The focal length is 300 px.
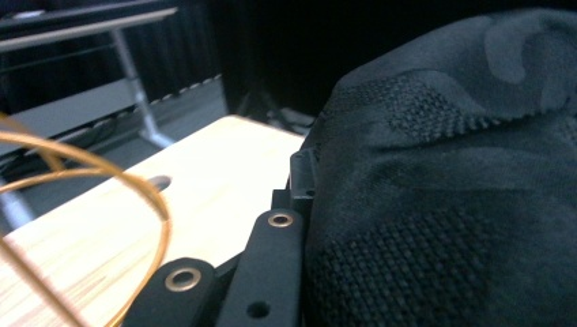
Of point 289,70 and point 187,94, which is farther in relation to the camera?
point 187,94

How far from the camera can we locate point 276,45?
4.417ft

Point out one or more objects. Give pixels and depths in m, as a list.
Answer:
- hat [451,198]: 0.058 m

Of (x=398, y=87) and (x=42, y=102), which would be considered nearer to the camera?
(x=398, y=87)

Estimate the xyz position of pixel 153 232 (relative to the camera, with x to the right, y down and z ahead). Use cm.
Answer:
(-18.8, 9.5, 40.7)

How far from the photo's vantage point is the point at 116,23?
3.987ft

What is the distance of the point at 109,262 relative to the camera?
37.1cm

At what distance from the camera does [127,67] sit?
159.3 centimetres

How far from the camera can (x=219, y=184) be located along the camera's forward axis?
485 millimetres

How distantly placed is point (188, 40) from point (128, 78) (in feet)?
2.886

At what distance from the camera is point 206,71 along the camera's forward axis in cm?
257.5

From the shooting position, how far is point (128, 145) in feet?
5.999

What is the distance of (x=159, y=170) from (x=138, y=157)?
4.396 feet

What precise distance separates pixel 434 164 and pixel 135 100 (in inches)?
75.56

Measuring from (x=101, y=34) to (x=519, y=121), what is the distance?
7.506ft

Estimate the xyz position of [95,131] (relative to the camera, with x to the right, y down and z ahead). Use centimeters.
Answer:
(-129.8, -21.8, 197.5)

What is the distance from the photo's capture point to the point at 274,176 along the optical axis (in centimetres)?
49.2

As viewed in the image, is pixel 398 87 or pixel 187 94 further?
pixel 187 94
